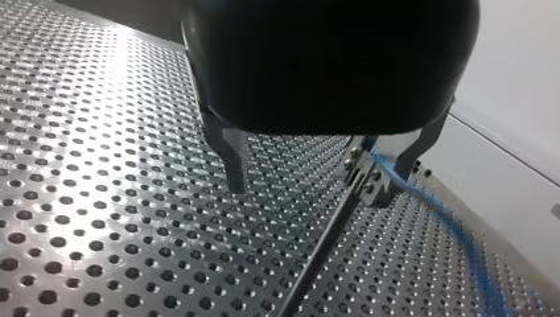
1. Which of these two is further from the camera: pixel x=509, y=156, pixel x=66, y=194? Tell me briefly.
Pixel x=509, y=156 is deeper.
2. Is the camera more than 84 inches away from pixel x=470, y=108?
no
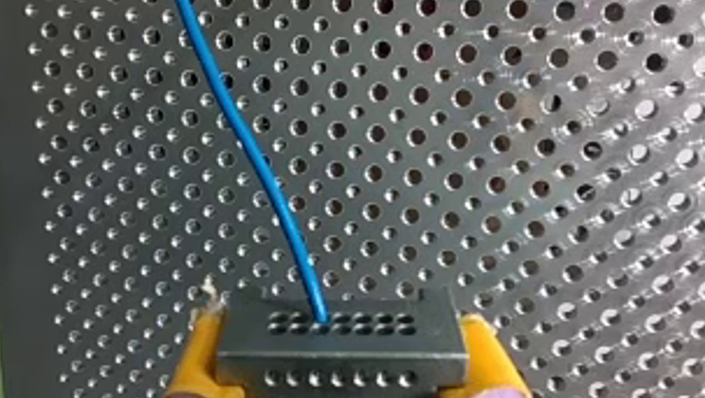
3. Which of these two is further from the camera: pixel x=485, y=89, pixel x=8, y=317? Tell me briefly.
Pixel x=8, y=317 is deeper.
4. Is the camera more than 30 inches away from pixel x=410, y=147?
no
